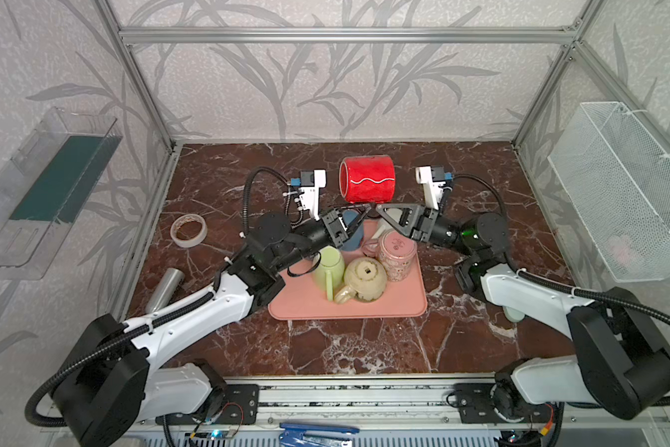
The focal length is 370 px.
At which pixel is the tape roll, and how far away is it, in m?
(196, 240), 0.987 m
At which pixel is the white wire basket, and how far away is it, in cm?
(639, 210), 65.1 cm
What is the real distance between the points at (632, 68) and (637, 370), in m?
0.690
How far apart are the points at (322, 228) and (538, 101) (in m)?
0.878
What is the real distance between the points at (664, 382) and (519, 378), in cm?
23.3
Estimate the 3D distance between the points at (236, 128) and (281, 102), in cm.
19.4
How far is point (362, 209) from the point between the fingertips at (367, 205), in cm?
1.5
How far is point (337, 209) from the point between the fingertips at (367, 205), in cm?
6.9
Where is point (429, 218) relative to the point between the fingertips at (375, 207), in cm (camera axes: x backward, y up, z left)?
4.8, -1.5, -8.9
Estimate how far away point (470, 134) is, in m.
1.278
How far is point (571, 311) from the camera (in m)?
0.465
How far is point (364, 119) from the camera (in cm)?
122.9
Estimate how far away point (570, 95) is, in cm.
103.3
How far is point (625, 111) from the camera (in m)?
0.794
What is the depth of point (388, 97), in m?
1.156
